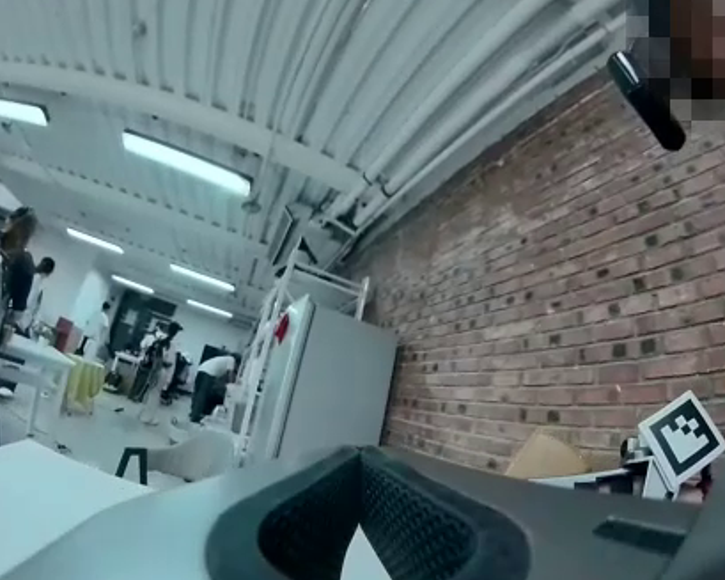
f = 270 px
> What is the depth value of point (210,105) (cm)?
175.6 cm
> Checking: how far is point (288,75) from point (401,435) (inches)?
90.6 in
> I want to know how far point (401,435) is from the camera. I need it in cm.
118.3 cm
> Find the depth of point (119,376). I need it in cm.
360.1 cm
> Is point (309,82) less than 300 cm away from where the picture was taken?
yes
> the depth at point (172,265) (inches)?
149.7 in
